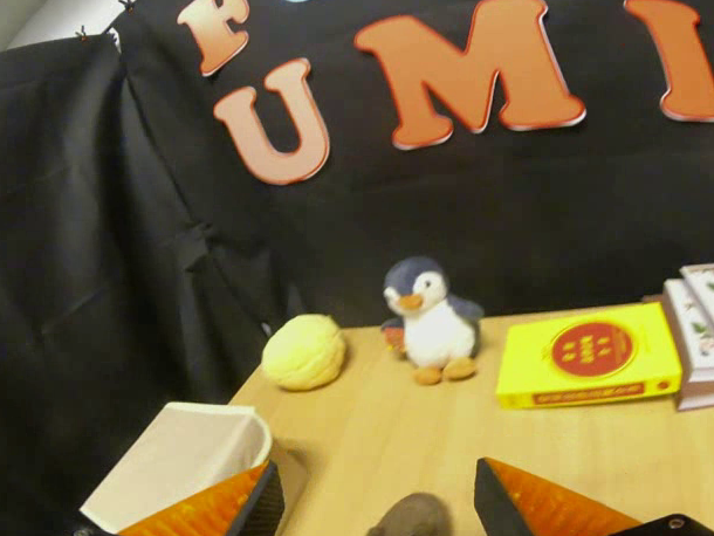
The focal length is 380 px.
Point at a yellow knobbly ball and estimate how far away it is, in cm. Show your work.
Position in the image: (304, 350)
Edges: (269, 341), (343, 366)
Size in the image = √((343 − 269)² + (366 − 341)²) = 78 px
Actual size ≈ 15.5 cm
Distance from the camera = focal length × actual size ÷ size in the image = 380 × 15.5 ÷ 78 = 75.5 cm
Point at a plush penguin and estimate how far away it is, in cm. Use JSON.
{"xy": [432, 322], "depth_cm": 62.9}
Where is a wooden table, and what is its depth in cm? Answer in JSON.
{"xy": [667, 460], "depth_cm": 35.3}
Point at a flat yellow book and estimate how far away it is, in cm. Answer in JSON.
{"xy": [589, 354], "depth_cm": 52.3}
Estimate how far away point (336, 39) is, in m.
0.571
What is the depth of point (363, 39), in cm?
55.5
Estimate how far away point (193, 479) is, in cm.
36.6
